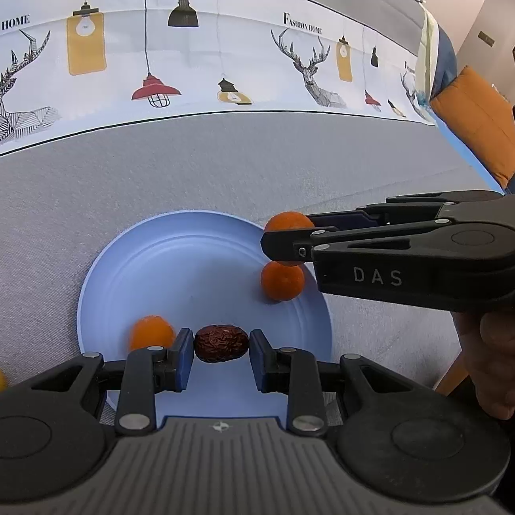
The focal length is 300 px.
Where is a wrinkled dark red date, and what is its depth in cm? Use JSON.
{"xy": [220, 342], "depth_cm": 14.1}
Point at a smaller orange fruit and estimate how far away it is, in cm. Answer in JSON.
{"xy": [150, 332], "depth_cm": 18.7}
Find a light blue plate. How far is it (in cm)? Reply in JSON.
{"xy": [168, 269], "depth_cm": 24.6}
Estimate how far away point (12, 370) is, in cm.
16.8
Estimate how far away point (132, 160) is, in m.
0.316
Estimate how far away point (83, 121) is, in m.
0.336
